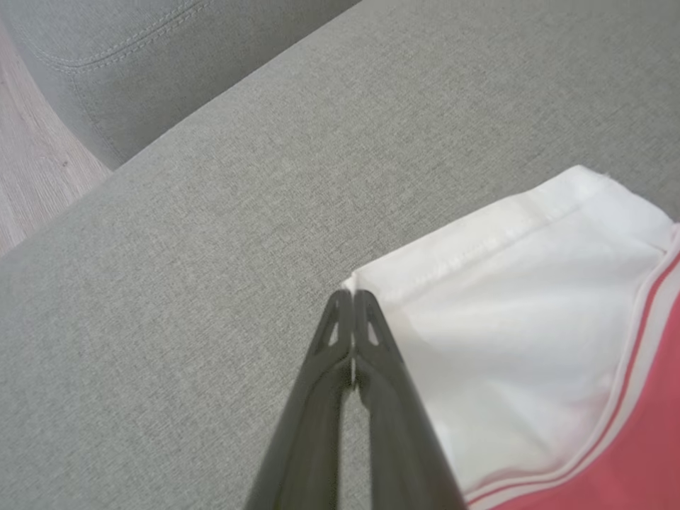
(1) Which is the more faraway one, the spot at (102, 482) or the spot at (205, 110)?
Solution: The spot at (205, 110).
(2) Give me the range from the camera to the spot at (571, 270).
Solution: 14.6 cm.
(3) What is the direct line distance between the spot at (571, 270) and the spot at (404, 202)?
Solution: 8.3 cm.
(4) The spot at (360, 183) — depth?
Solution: 18.7 cm.
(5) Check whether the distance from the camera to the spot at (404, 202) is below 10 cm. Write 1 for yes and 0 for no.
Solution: 0
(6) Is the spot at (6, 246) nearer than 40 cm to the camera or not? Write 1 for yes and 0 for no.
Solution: 0
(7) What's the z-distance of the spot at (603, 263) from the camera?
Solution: 14.6 cm.
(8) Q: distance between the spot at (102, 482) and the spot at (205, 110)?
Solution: 21.8 cm.
